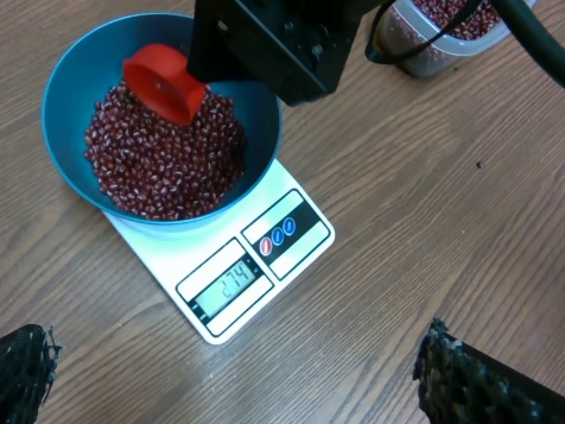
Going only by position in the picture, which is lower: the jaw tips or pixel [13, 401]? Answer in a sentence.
In the picture, pixel [13, 401] appears lower than the jaw tips.

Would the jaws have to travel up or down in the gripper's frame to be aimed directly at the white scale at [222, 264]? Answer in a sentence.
You'd move down.

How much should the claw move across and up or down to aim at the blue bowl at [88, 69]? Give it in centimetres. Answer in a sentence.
Slide 11.5 cm left and 4.1 cm up.

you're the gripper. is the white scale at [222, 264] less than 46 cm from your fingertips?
yes

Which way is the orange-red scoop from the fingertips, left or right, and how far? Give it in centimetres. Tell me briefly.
Roughly 5.3 cm left.

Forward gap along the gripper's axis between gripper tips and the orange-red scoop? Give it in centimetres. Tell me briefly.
Still 22.8 cm.

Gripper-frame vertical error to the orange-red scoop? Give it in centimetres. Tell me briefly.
About 2.7 cm up.

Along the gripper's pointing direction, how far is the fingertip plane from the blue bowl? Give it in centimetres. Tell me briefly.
About 23.9 cm along the axis.

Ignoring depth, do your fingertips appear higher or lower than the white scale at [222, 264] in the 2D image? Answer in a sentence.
In the 2D image, the fingertips appear lower than the white scale at [222, 264].

